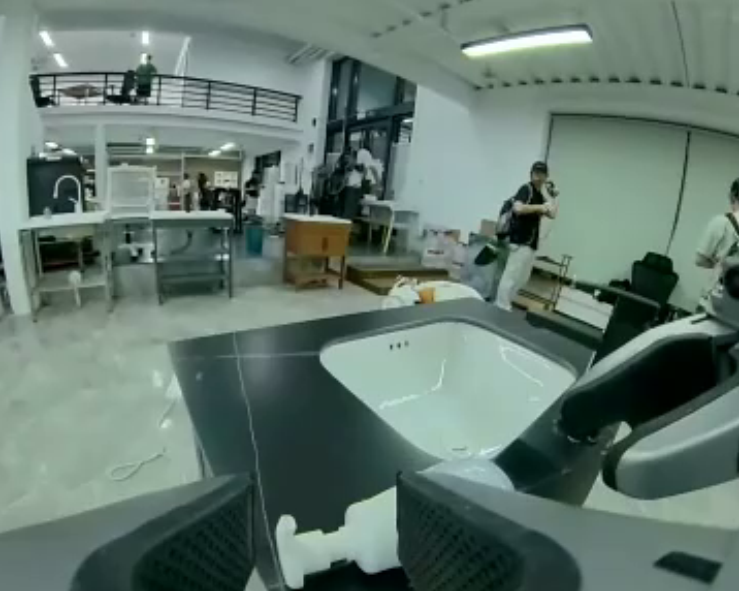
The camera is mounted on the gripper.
Depth estimate for the spot at (x=488, y=106), please.
(a) 14.8 ft (b) 29.1 ft
=> (a)
Give an estimate of the distance between the spot at (x=275, y=437) and the spot at (x=475, y=193).
(a) 17.2 ft (b) 8.7 ft
=> (a)
Determine whether the spot at (x=164, y=420) is positioned at a distance of less than 9.9 ft from the camera.
(a) Yes (b) No
=> (a)
How much greater is the camera distance to the spot at (x=213, y=313) than to the spot at (x=275, y=437)?
(a) 31.9 ft (b) 11.9 ft (c) 7.2 ft (d) 19.4 ft
=> (c)
what depth is the spot at (x=475, y=193) at
(a) 16.0 ft (b) 22.7 ft
=> (a)
The spot at (x=201, y=286) closer than the spot at (x=327, y=385)?
(a) Yes (b) No
=> (b)
Please compute the straight-line distance between the spot at (x=164, y=420) and the spot at (x=327, y=385).
(a) 4.4 ft (b) 8.8 ft
=> (a)
